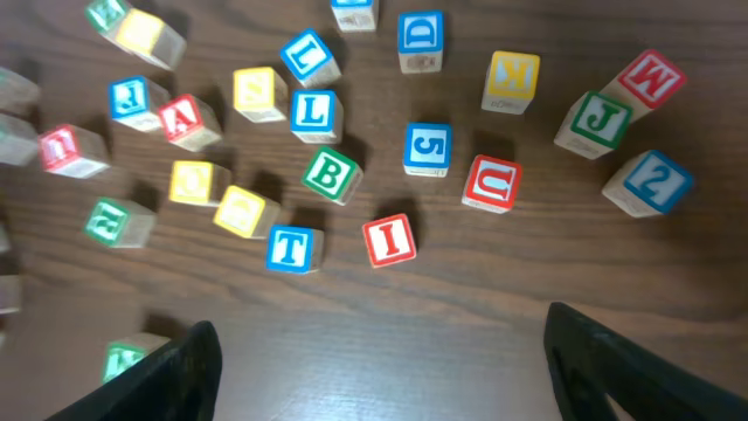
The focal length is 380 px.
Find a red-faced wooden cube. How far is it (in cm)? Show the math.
Pixel: (191, 124)
Endpoints: (176, 98), (201, 148)
Apparent size = √((201 - 176)² + (148 - 98)²) = 56 px
True size ≈ 4.1 cm
Depth = focal length · true size / apparent size = 380 · 4.1 / 56 = 27.8 cm
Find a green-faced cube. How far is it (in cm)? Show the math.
Pixel: (598, 117)
Endpoints: (580, 154), (608, 98)
Apparent size = √((608 - 580)² + (154 - 98)²) = 63 px
True size ≈ 3.8 cm
Depth = focal length · true size / apparent size = 380 · 3.8 / 63 = 22.9 cm
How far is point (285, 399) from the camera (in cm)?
27.7
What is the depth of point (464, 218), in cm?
27.1
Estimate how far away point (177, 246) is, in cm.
30.2
